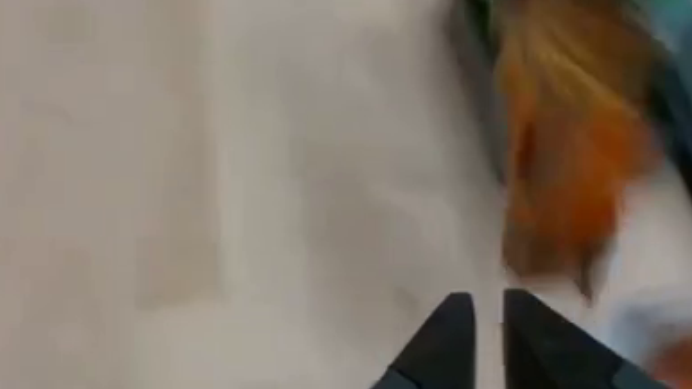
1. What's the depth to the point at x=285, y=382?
The point at x=285, y=382 sits about 30.9 centimetres away.
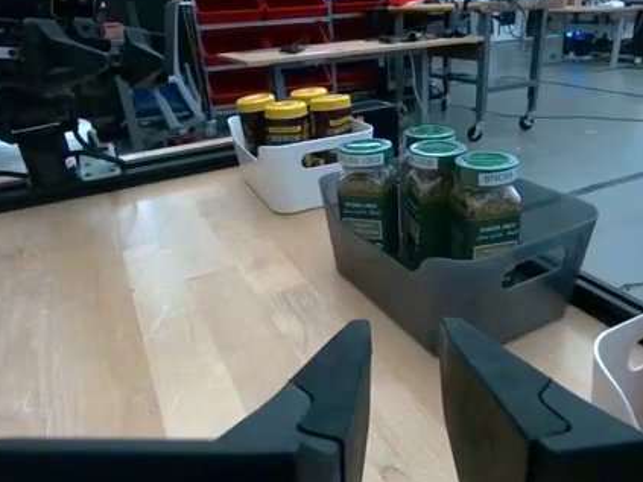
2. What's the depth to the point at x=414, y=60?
The point at x=414, y=60 sits about 393.1 centimetres away.
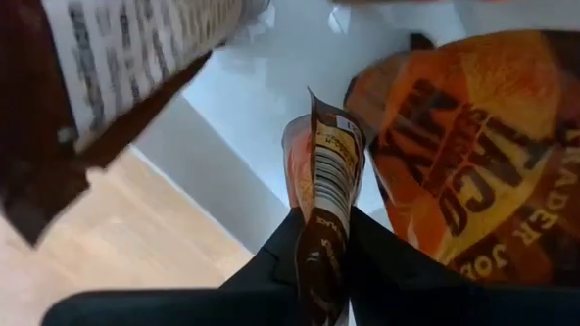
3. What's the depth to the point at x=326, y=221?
The point at x=326, y=221 sits about 7.7 centimetres away.
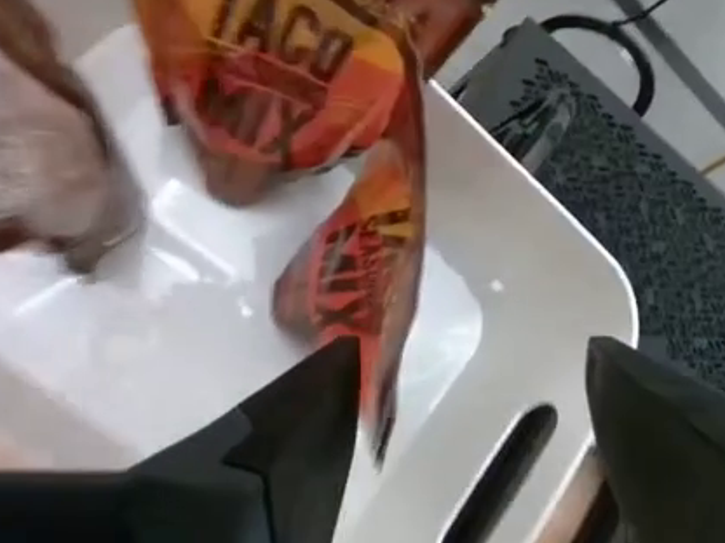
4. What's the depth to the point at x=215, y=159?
The point at x=215, y=159 sits about 18.3 centimetres away.
